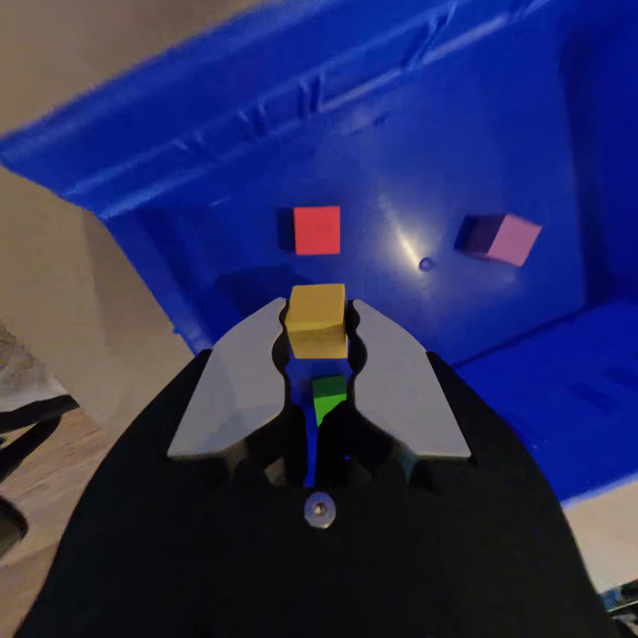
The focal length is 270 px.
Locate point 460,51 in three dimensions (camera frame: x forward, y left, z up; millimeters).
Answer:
(123, -63, 119)

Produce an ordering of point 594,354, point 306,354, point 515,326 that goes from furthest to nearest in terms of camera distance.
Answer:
point 515,326, point 594,354, point 306,354

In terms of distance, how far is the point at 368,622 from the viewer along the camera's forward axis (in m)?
0.038

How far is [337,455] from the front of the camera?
14.0 centimetres

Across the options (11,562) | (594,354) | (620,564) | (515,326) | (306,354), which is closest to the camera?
(306,354)

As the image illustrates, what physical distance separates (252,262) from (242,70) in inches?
4.36

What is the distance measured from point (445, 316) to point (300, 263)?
11.5cm

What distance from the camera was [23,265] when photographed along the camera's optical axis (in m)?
0.170

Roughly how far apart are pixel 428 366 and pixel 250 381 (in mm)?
56

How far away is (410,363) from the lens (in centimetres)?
8.9

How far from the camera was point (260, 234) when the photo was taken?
0.176 meters

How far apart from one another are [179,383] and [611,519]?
0.460m

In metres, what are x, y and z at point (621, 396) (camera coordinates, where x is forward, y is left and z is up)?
(0.154, -0.170, -0.044)

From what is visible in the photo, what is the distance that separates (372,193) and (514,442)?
155 mm

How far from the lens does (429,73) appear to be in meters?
0.157

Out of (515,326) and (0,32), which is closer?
(0,32)

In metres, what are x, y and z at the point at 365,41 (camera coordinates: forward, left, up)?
(0.088, -0.015, 0.088)

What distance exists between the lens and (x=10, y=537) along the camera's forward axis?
25.6cm

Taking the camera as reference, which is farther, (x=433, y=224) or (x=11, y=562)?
(x=11, y=562)

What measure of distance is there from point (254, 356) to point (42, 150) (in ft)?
0.259

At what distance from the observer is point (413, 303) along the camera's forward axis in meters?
0.199

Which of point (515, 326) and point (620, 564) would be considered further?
point (620, 564)

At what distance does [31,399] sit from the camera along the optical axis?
1.129ft
